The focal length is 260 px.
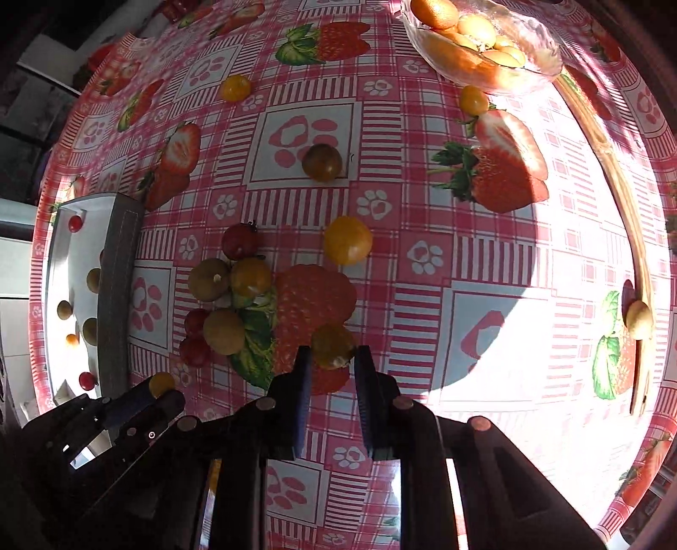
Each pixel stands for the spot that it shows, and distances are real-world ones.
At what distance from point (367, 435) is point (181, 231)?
177 millimetres

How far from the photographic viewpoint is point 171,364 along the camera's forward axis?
0.536 ft

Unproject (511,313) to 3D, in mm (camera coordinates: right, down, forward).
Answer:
(98, 14, 118)

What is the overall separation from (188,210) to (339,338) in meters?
0.143

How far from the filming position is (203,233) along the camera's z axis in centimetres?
16.0

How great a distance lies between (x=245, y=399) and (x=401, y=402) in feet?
0.362

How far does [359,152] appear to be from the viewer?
0.139 meters

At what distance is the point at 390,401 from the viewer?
0.080m

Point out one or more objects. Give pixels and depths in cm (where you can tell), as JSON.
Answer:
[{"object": "longan", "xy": [639, 319]}, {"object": "pink strawberry tablecloth", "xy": [486, 262], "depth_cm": 12.3}]

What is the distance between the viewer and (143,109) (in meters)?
0.195

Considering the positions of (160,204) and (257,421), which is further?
(160,204)

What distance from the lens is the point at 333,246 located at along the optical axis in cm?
12.3

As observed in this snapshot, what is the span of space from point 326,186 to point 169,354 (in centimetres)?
16.3

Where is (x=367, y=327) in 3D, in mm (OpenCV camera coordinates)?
(19, 20, 135)

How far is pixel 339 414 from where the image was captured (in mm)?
136

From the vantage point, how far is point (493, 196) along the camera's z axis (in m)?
0.122

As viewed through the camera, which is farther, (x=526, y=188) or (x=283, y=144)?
(x=283, y=144)

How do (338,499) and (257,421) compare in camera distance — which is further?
(338,499)
